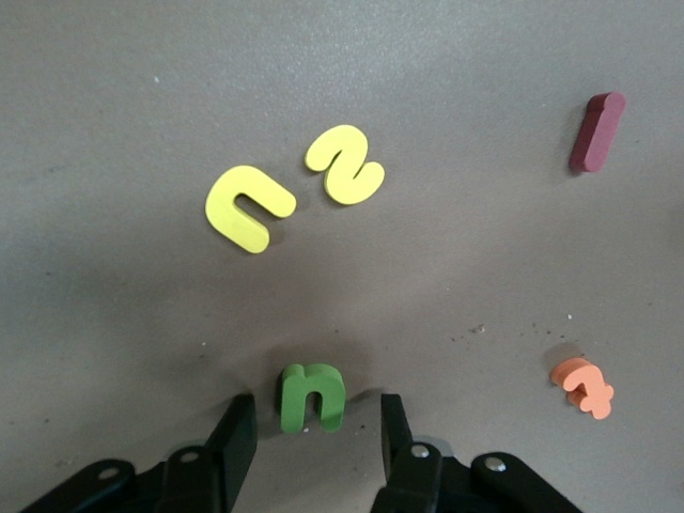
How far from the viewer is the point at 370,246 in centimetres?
14.6

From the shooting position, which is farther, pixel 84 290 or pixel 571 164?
pixel 571 164

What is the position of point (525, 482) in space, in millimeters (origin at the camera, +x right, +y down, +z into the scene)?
(44, 54, 100)

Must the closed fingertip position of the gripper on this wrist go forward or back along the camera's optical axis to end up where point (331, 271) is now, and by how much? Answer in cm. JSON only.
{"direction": "back", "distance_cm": 1.9}

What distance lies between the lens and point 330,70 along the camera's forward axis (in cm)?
13.0

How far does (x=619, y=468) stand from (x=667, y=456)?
2.6cm

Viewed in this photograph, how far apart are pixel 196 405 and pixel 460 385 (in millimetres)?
101

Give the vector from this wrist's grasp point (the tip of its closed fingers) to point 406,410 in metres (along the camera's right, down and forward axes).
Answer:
(0.035, -0.003, 0.000)

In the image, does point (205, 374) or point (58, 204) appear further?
point (205, 374)

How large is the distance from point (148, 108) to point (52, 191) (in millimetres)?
38

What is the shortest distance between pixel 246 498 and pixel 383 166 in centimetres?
13.6

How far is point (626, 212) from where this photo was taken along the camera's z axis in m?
0.162

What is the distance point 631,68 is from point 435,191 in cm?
8.5

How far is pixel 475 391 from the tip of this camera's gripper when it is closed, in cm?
6.4

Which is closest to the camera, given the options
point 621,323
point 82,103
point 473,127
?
point 82,103

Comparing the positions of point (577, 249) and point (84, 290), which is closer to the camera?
point (84, 290)

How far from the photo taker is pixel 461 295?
0.515 ft

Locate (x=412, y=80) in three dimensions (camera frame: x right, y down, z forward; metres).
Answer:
(0.022, -0.059, 0.135)

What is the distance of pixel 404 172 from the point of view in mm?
142

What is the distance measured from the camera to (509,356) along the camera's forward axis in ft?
0.549

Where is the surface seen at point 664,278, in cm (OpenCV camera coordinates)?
(13.4, 0.7, 17.3)

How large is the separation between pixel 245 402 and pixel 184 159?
0.284ft

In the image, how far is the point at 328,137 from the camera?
129 millimetres

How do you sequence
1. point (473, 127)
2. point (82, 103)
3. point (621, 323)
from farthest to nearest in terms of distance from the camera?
point (621, 323) → point (473, 127) → point (82, 103)

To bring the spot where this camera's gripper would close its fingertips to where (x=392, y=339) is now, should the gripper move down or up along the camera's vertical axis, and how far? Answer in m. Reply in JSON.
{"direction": "up", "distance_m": 0.033}

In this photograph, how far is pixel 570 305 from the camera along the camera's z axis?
16.7cm

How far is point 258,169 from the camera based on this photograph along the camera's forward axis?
12.7 centimetres
